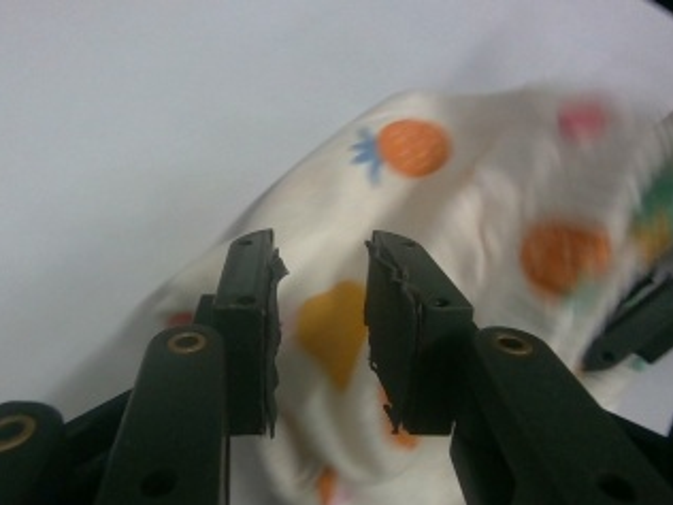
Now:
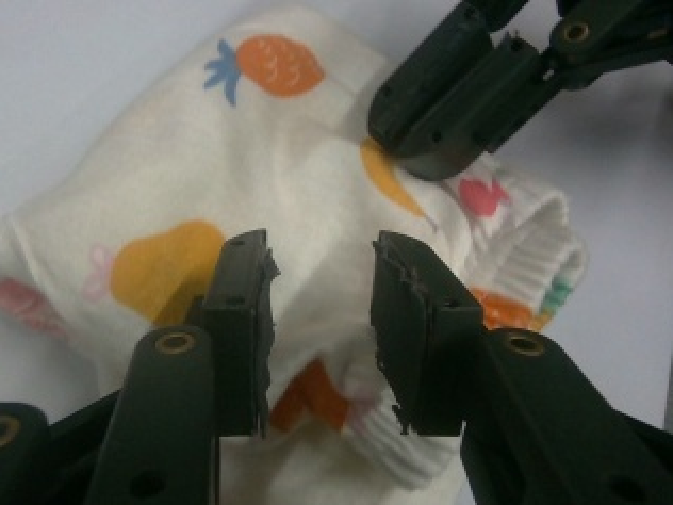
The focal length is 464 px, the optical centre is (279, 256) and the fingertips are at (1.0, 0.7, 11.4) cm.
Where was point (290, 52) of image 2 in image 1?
[423, 136]
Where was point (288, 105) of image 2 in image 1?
[419, 184]
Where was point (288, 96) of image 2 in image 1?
[420, 176]
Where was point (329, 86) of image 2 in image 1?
[455, 163]
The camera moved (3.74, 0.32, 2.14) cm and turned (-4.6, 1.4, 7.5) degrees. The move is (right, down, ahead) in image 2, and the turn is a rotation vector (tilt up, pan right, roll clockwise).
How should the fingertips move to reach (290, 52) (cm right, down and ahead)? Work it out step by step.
In image 1: (423, 136)
Lens distortion: small
With the camera's turn undone = (423, 136) rotated by (4.6, -1.4, -7.5) degrees = (395, 79)
Parallax in x = 395 − 290 = 105 px
Pixels from centre = 395 − 279 = 116 px
Depth = (focal length × move right − pixels from centre × move ahead) ÷ parallax = (464 × 3.74 − 116 × 2.14) ÷ 105 = (1735.36 − 248.24) ÷ 105 = 1487.12 ÷ 105 = 14.2 cm
Right of the camera = (x − centre x) × depth ÷ focal length = (290 − 279) × 14.2 ÷ 464 = 0.3 cm
Down from the camera = (y − centre y) × depth ÷ focal length = (52 − 256) × 14.2 ÷ 464 = -6.2 cm
Offset = (right, down, depth) − fingertips = (0.3, -6.2, 14.2) − (1.0, 0.7, 11.4) = (-0.7, -6.9, 2.8) cm
Between the fingers? no
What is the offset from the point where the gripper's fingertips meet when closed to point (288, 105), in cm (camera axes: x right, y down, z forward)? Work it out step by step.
In image 1: (419, 184)
Lens distortion: small
With the camera's turn undone = (419, 184) rotated by (4.6, -1.4, -7.5) degrees = (396, 129)
Parallax in x = 396 − 288 = 108 px
Pixels from centre = 396 − 279 = 117 px
Depth = (focal length × move right − pixels from centre × move ahead) ÷ parallax = (464 × 3.74 − 117 × 2.14) ÷ 108 = (1735.36 − 250.38) ÷ 108 = 1484.98 ÷ 108 = 13.7 cm
Right of the camera = (x − centre x) × depth ÷ focal length = (288 − 279) × 13.7 ÷ 464 = 0.3 cm
Down from the camera = (y − centre y) × depth ÷ focal length = (105 − 256) × 13.7 ÷ 464 = -4.5 cm
Offset = (right, down, depth) − fingertips = (0.3, -4.5, 13.7) − (1.0, 0.7, 11.4) = (-0.7, -5.2, 2.3) cm
Between the fingers? no
